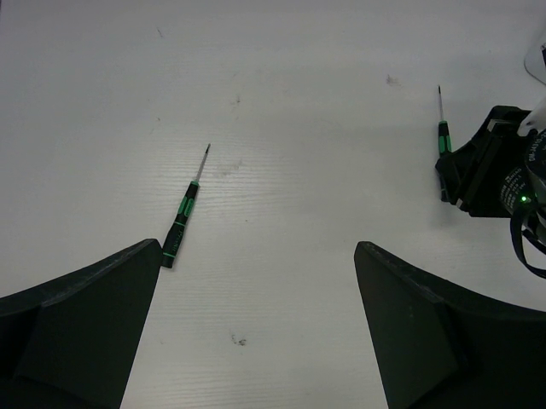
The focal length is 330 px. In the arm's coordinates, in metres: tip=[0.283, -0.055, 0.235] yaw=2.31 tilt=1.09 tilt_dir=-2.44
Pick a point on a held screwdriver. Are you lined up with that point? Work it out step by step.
Held screwdriver: at (441, 137)
Going straight down, the gripper lands at: (251, 267)
Error right in the picture: about 0.224 m
Error up in the picture: about 0.151 m
Picture right, in the arm's axes = (cos(yaw), sin(yaw)) = (cos(2.31), sin(2.31)) = (-0.674, 0.739)
Picture up, in the arm's axes = (-sin(yaw), cos(yaw)) = (-0.739, -0.674)
Move = error right * picture right + error up * picture up = 0.224 * (-0.674, 0.739) + 0.151 * (-0.739, -0.674) = (-0.263, 0.064) m
Goal = tip + move = (0.283, -0.055) + (-0.263, 0.064) = (0.020, 0.009) m
Length of the move = sqrt((-0.263)^2 + 0.064^2) = 0.271 m
Lined up (within 0.02 m)? 0.271 >= 0.02, so no
